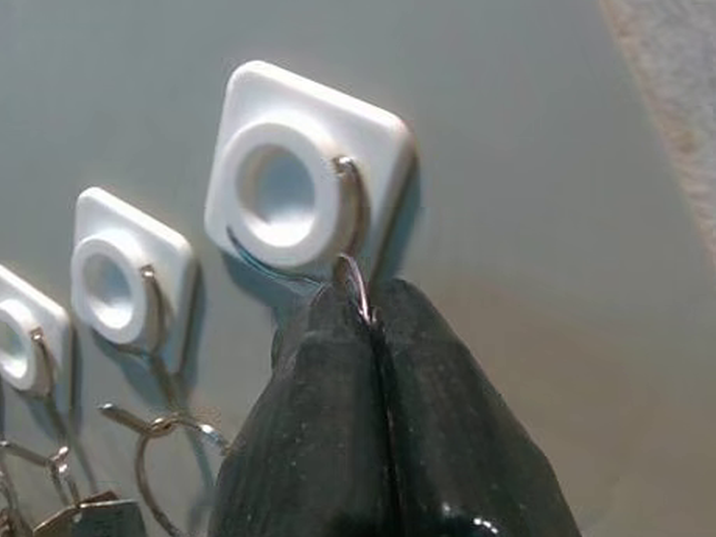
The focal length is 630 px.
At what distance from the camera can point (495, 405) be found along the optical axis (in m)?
0.070

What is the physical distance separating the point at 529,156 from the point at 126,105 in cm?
9.4

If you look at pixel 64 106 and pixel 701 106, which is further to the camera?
pixel 64 106

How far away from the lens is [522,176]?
0.102 metres

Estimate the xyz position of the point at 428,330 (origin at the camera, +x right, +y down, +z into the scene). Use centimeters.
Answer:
(0.9, 0.8, 8.5)

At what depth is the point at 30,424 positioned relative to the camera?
20.9 cm

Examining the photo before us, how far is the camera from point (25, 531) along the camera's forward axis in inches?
8.66

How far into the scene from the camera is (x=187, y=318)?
6.01 inches

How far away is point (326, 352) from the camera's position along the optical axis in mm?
75

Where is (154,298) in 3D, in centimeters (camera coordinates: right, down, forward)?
(-4.9, 0.7, 15.1)

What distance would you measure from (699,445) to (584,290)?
0.096 ft

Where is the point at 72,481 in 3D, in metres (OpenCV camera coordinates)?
(-0.094, 0.070, 0.202)

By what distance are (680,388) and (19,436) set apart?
208mm

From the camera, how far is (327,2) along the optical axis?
4.39 inches

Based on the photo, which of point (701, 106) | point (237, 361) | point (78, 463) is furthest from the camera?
point (78, 463)

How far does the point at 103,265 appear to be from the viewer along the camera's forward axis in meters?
0.156

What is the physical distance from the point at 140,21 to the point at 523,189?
91 mm

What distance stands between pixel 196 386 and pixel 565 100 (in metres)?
0.110

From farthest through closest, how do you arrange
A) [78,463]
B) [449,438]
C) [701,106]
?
[78,463]
[701,106]
[449,438]

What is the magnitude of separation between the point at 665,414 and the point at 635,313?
0.017 metres

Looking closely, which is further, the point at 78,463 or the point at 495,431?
the point at 78,463

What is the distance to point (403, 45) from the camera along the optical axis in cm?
10.6

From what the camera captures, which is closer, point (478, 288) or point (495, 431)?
point (495, 431)
